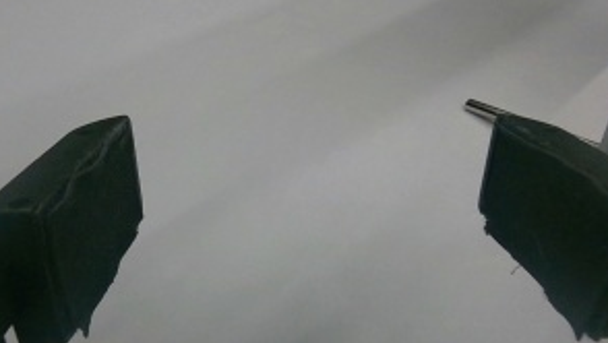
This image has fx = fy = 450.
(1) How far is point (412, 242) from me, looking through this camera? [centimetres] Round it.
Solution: Depth: 17 cm.
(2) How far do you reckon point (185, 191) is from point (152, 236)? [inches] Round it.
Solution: roughly 1 in
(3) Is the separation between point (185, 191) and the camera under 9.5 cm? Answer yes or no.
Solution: No
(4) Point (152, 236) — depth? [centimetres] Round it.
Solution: It's roughly 16 cm from the lens.
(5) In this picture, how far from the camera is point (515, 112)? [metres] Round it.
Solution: About 0.22 m.
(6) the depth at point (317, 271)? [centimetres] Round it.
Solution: It's roughly 15 cm from the lens.
